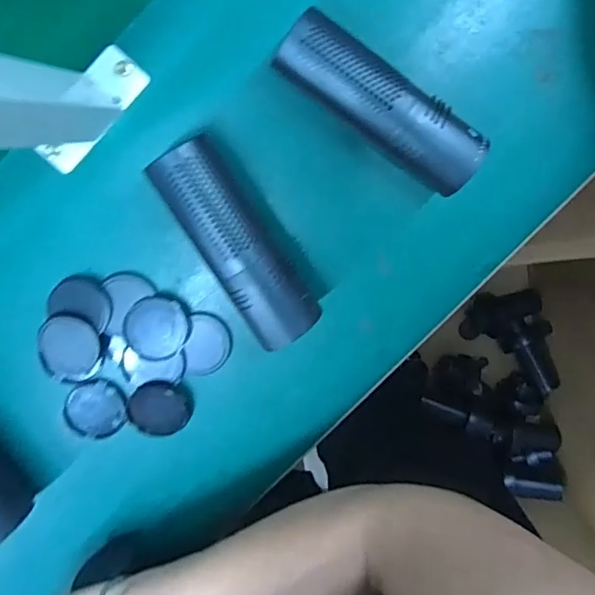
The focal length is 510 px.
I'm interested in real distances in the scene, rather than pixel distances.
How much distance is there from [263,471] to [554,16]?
446 mm

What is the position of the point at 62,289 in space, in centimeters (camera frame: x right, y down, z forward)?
(-18.7, -1.2, 43.5)

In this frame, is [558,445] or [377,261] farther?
[558,445]

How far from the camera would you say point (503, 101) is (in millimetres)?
381

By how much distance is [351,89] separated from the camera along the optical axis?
33.2 cm

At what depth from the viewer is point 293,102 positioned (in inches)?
15.22

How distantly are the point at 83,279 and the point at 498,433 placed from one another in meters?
0.966

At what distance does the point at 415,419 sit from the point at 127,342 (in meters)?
0.787

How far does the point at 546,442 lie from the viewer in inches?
47.24

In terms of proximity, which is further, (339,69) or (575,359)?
(575,359)

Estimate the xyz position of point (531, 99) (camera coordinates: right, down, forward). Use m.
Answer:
(0.190, -0.161, 0.378)

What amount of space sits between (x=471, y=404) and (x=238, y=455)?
800 millimetres

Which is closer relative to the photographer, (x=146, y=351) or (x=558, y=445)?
(x=146, y=351)

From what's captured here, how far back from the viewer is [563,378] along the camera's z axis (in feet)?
3.689

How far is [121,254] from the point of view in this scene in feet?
1.405

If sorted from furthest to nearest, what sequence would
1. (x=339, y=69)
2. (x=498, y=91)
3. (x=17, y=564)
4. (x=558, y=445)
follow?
(x=558, y=445) → (x=17, y=564) → (x=498, y=91) → (x=339, y=69)

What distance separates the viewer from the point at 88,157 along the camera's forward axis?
0.402 meters

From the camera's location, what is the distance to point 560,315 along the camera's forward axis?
1.073 meters

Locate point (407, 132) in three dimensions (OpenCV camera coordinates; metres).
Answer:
(0.078, -0.117, 0.338)

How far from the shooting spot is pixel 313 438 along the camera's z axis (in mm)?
471

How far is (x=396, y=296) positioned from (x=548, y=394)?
890 millimetres

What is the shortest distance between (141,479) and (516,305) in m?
0.936

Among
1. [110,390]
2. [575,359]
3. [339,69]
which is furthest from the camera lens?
[575,359]
